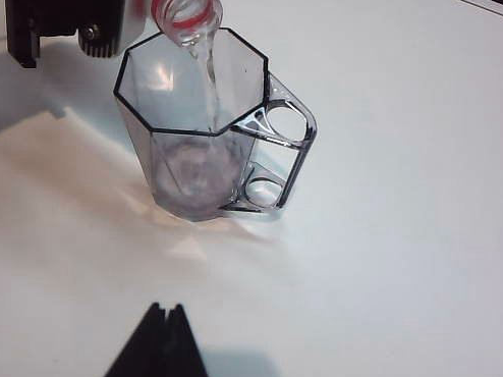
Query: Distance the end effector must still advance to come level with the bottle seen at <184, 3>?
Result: 6.1 in
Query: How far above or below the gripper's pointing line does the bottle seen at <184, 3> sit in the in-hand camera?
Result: up: 1.0 in
